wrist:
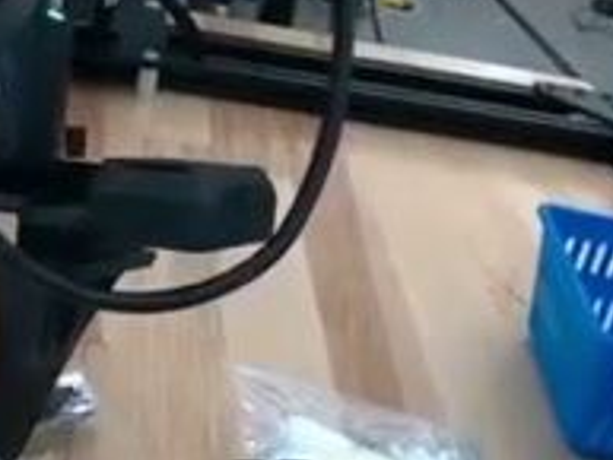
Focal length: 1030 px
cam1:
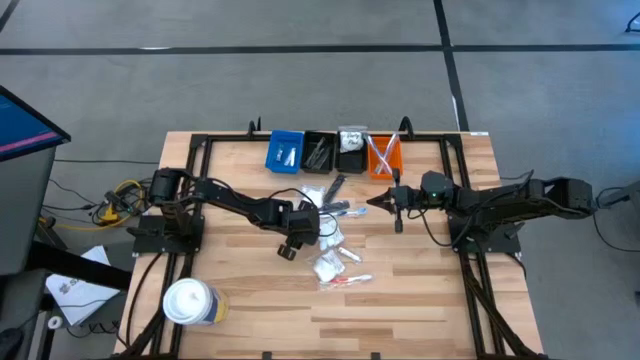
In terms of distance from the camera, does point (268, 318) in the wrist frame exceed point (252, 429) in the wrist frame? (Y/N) Y
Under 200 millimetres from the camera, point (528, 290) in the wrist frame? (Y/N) N
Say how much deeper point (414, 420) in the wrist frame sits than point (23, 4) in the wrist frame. 128 millimetres
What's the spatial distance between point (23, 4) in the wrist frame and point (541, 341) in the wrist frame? 276 millimetres
